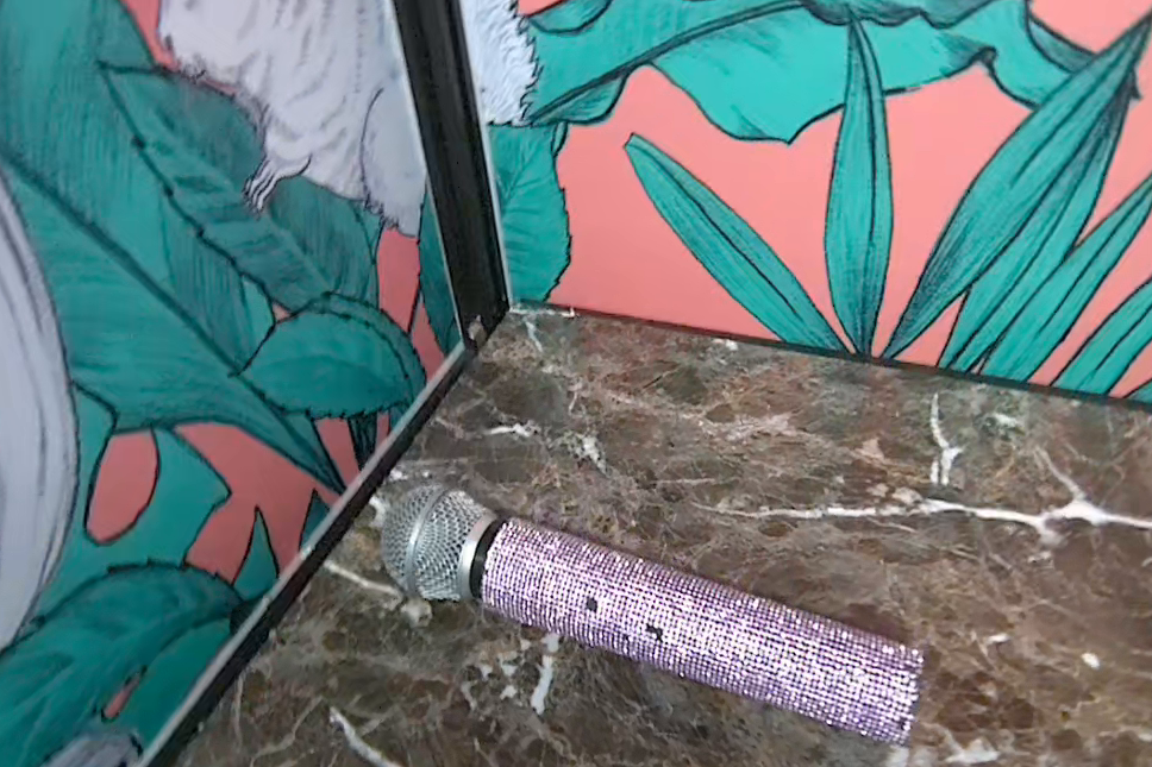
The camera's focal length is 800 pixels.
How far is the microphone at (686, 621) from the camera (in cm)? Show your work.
Real size ≈ 23.2 cm
Edge pixels: (382, 525), (917, 695)
Apparent size = √((917 − 382)² + (695 − 525)²) = 561 px
Distance = focal length × real size ÷ apparent size = 800 × 23.2 ÷ 561 = 33.1 cm
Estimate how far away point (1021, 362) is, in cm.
50.3
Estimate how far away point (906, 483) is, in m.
0.413
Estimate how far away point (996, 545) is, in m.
0.382
